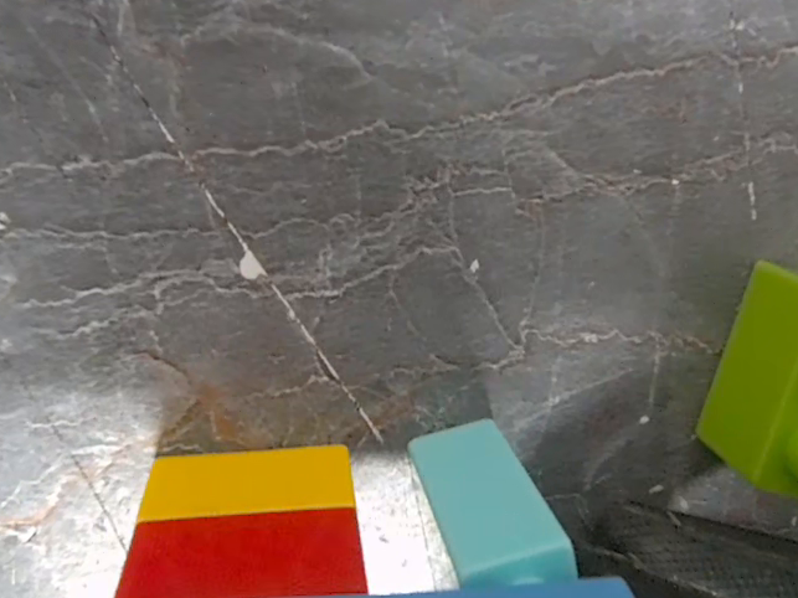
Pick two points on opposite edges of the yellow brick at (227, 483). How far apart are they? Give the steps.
Real size ≈ 3.0 cm
Endpoints: (147, 490), (350, 474)
Apparent size = √((350 − 147)² + (490 − 474)²) = 204 px
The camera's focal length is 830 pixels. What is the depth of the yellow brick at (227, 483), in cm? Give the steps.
Depth = focal length × real size / apparent size = 830 × 3.0 / 204 = 12.2 cm
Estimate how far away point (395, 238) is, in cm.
13.3
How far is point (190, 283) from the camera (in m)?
0.13
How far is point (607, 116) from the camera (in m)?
0.13
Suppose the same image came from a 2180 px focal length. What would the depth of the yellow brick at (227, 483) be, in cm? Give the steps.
Depth = focal length × real size / apparent size = 2180 × 3.0 / 204 = 32.1 cm
